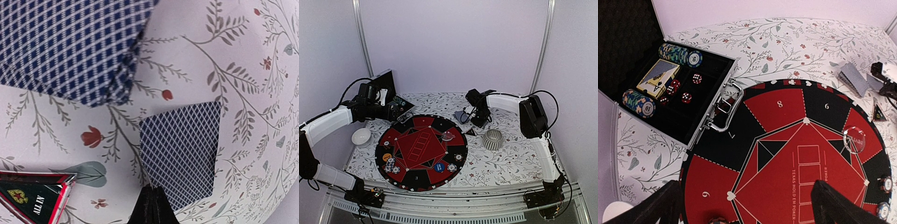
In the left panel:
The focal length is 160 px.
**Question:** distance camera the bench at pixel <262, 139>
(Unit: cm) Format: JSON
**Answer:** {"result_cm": 13.6}

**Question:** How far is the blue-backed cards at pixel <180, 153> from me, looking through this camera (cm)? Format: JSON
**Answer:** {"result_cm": 9.9}

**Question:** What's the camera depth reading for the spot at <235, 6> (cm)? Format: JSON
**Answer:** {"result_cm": 8.9}

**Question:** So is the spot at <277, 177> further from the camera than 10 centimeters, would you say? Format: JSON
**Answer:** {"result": true}

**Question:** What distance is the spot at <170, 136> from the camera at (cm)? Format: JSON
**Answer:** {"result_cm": 9.3}

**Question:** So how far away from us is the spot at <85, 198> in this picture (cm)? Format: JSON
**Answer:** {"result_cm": 8.6}

